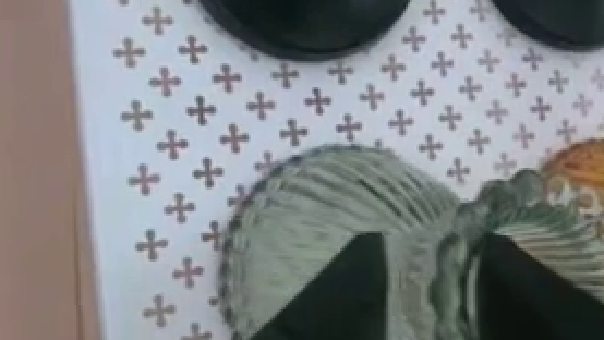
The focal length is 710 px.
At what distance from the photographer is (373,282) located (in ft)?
0.284

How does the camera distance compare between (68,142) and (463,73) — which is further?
(68,142)

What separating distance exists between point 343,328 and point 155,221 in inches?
4.44

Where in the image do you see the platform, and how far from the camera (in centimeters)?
(103,9), 17.9 centimeters

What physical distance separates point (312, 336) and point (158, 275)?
11.2cm

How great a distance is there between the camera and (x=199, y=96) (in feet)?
0.605

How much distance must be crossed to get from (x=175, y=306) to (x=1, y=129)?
0.161m

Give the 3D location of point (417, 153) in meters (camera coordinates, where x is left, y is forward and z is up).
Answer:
(-0.033, 0.200, 0.005)

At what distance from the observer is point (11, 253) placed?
29.7 centimetres

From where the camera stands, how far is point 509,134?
0.684 feet

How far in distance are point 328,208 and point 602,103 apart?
10.1 centimetres

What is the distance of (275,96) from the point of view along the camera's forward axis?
190 mm

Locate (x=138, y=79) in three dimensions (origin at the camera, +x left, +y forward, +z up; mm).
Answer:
(40, 180, 23)

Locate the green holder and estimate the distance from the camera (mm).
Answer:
(317, 221), 184 mm

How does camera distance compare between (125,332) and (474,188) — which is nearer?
(125,332)

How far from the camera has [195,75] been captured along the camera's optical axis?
0.604 ft

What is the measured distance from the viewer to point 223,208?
0.183 metres

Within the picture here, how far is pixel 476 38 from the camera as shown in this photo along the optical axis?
20.8 centimetres
